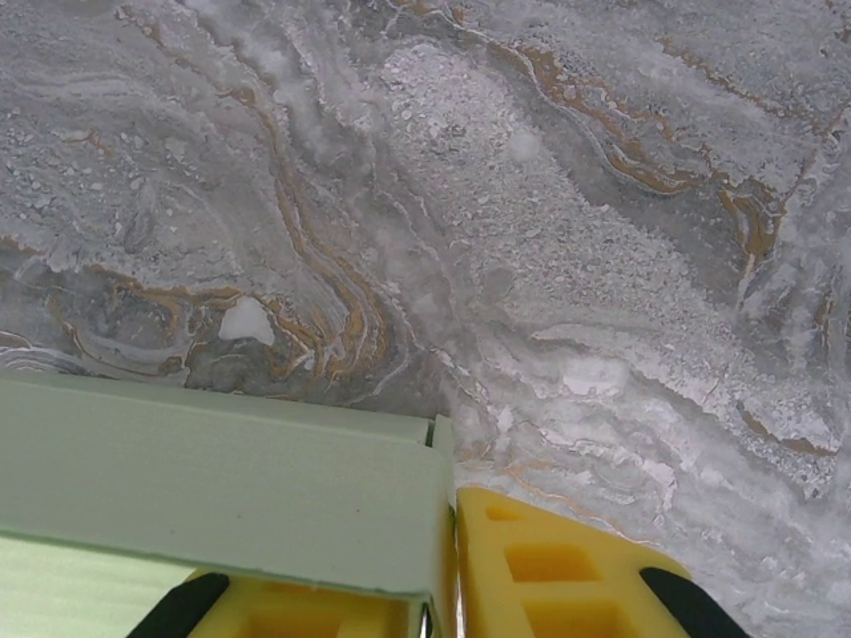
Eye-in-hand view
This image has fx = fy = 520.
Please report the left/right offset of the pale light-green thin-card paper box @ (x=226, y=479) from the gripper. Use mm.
32 to the left
